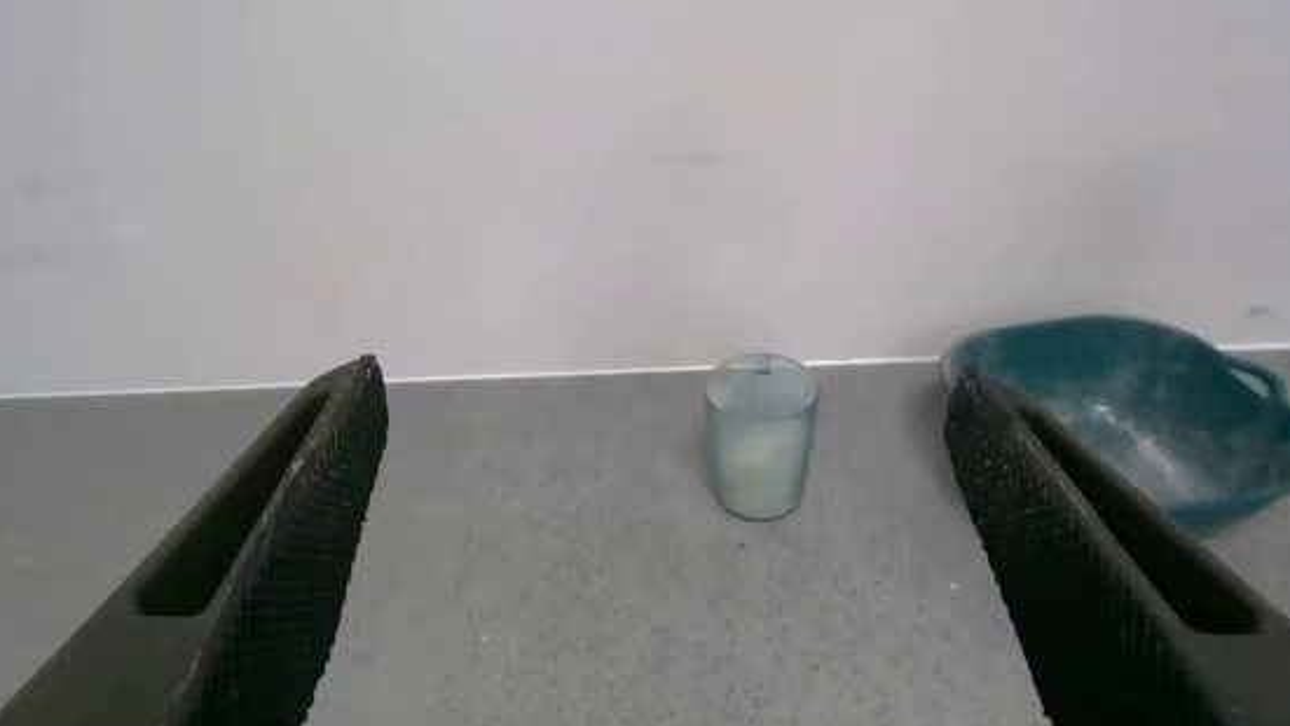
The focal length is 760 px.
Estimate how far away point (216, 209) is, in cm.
72.4
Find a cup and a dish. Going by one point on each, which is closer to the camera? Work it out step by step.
Cup: at (762, 434), depth ≈ 53.6 cm
Dish: at (1141, 415), depth ≈ 60.7 cm
Comparison: 53.6 < 60.7
Closer: cup
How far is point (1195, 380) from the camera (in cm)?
57.1
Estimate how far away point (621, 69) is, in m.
0.61
